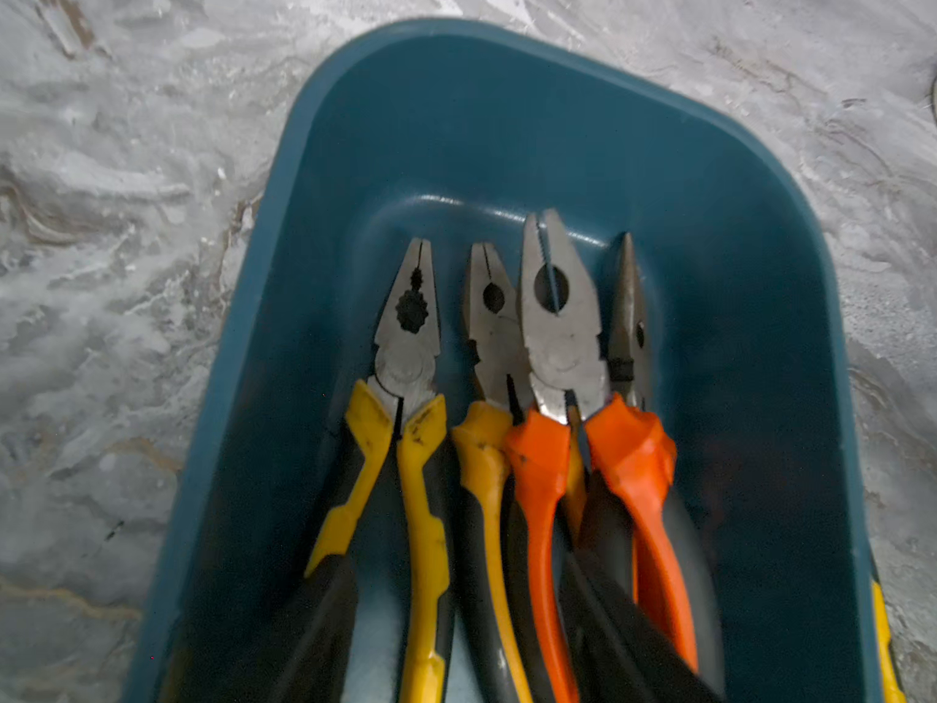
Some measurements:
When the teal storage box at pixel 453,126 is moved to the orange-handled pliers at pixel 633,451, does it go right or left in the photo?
right
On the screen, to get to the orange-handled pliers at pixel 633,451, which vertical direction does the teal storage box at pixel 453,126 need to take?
down
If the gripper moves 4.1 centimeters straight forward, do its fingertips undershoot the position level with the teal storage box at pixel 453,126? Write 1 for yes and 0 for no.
1
